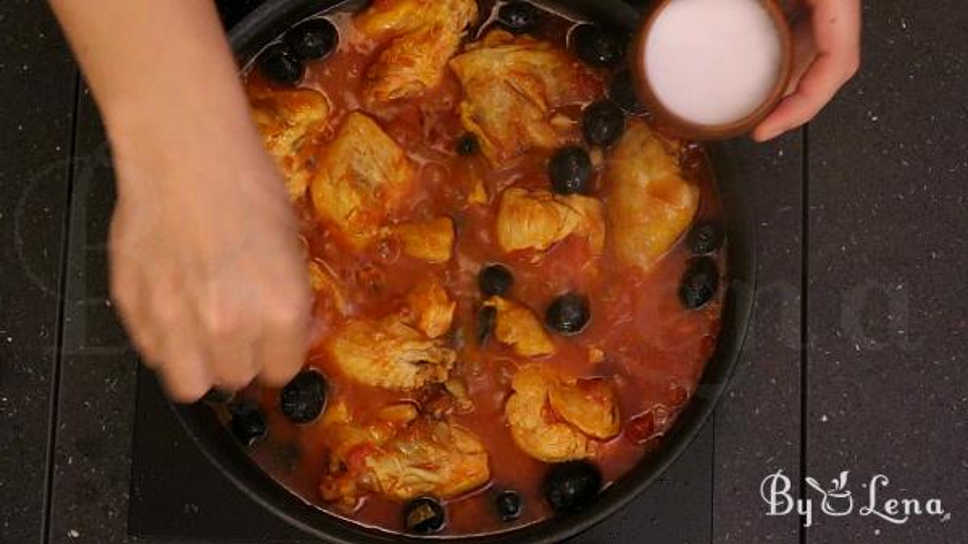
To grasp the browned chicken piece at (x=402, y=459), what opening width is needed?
44 millimeters wide.
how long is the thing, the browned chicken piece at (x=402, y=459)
73 millimeters, roughly.
